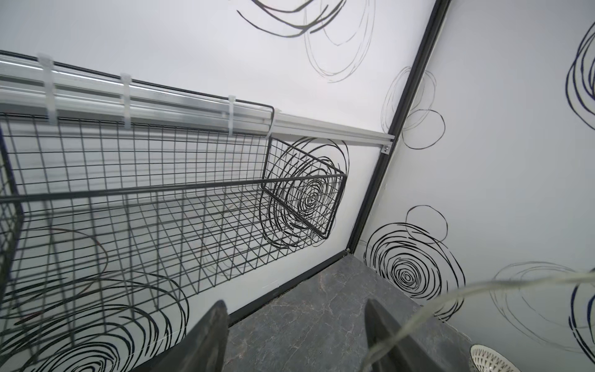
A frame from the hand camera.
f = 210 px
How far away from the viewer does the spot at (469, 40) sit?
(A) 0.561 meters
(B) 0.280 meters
A
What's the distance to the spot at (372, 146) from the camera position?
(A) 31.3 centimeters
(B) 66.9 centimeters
B
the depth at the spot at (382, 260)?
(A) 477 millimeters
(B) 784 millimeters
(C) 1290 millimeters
B
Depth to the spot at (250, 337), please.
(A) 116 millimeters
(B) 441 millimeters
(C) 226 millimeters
B
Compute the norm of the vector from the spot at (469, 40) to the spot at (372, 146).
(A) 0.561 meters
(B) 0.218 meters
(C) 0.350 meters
C
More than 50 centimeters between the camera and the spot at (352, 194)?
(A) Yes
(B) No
A
